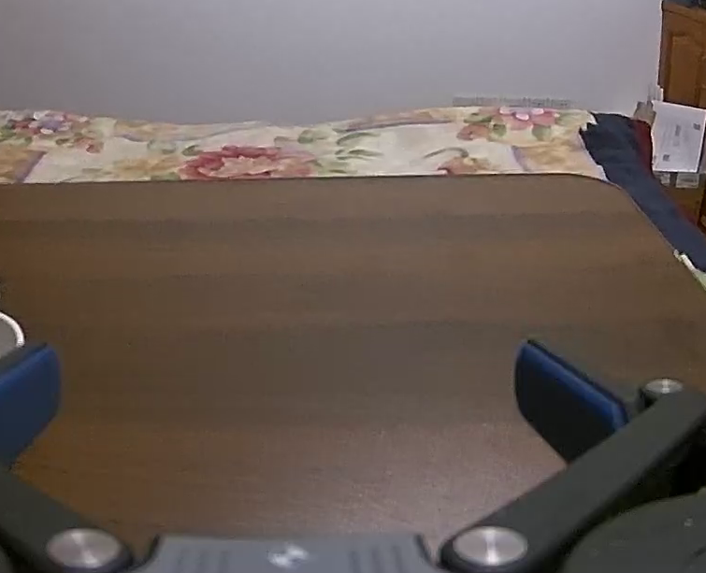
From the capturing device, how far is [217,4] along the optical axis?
209.1 cm

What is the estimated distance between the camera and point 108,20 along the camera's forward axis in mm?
2107

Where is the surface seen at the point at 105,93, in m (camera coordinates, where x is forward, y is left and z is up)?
(2.233, 0.861, 0.662)

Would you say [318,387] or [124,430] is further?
[318,387]

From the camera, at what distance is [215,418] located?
0.999ft

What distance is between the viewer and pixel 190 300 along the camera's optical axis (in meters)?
0.392

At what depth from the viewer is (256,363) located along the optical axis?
1.121 feet

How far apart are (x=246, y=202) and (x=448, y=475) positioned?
0.985 ft

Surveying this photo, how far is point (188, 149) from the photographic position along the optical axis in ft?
4.694

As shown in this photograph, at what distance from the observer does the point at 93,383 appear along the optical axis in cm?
32.1

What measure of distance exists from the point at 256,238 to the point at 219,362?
136mm

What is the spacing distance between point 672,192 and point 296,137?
1179mm

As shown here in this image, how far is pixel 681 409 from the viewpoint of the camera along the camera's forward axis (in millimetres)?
81

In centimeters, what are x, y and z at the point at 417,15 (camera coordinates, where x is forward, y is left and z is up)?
(212.1, -22.0, 87.1)

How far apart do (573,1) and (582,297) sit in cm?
203.6

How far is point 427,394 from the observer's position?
12.59 inches

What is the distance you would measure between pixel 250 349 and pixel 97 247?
0.539ft

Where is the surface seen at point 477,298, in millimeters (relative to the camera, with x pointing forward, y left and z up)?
(393, -71, -8)

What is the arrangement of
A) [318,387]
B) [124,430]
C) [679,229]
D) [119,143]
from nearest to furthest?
1. [124,430]
2. [318,387]
3. [679,229]
4. [119,143]

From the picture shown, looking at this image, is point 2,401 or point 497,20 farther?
point 497,20

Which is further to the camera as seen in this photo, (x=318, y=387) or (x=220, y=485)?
(x=318, y=387)

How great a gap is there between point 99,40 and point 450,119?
133.1 centimetres

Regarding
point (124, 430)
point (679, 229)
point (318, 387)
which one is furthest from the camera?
point (679, 229)
